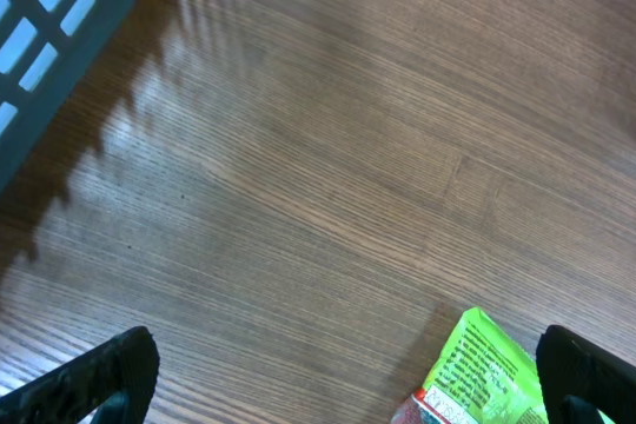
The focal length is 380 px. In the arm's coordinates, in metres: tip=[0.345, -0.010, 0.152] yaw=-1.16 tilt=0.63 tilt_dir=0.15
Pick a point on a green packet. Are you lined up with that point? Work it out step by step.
Green packet: at (481, 389)
Spot straight below the gripper: (304, 299)
Error right in the picture ≈ 0.116 m
Error up in the picture ≈ -0.058 m
Picture right, in the arm's axes = (cos(yaw), sin(yaw)) = (cos(-1.16), sin(-1.16)) = (0.399, -0.917)
Picture up, in the arm's axes = (-sin(yaw), cos(yaw)) = (0.917, 0.399)
Move = error right × picture right + error up × picture up = 0.116 × (0.399, -0.917) + (-0.058) × (0.917, 0.399) = (-0.007, -0.130) m
Goal = tip + move = (0.345, -0.010) + (-0.007, -0.130) = (0.338, -0.140) m
Length of the move = √((-0.007)² + (-0.130)²) = 0.130 m
Lined up (within 0.02 m)? 0.130 ≥ 0.02, so no
